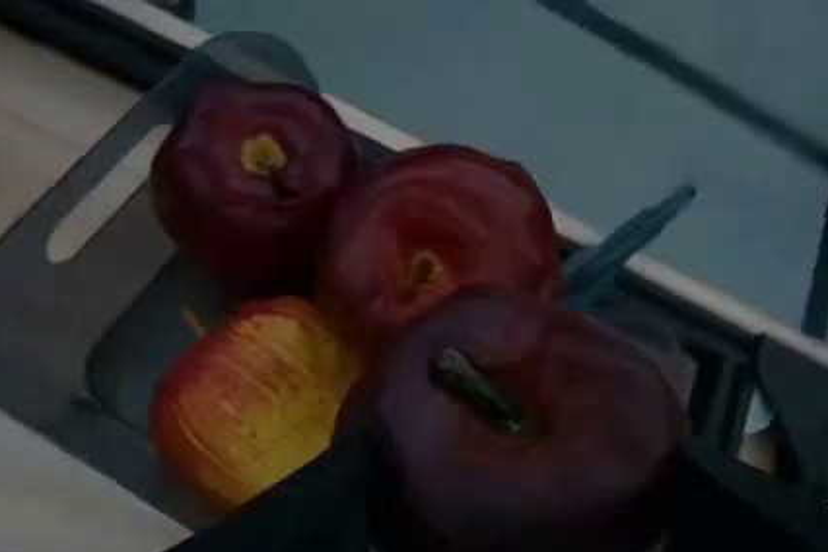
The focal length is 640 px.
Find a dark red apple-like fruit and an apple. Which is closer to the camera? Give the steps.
Dark red apple-like fruit: at (517, 409), depth ≈ 10.6 cm
Apple: at (253, 164), depth ≈ 19.5 cm
Depths: 10.6 < 19.5
Closer: dark red apple-like fruit
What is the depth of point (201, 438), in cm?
18.4
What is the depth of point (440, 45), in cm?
130.8
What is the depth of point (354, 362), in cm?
19.9
